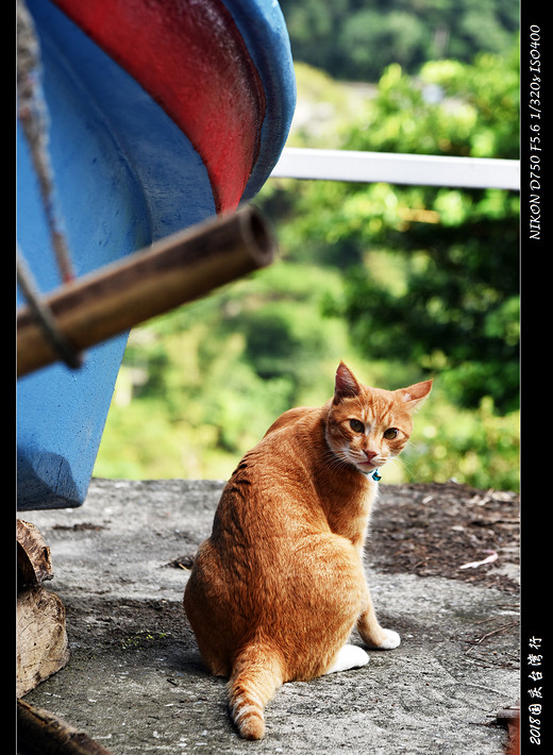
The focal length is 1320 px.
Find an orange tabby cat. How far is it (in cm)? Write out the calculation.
Location: (296, 548)
Edge pixels: (235, 723), (359, 385)
Span in pixels = √((359 − 235)² + (723 − 385)²) = 360 px
Physical span ≈ 46.8 cm
Distance = focal length × physical span ÷ span in pixels = 1320 × 46.8 ÷ 360 = 171.6 cm
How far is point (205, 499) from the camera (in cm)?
253.9
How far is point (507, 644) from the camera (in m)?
1.87
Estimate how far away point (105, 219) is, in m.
1.43
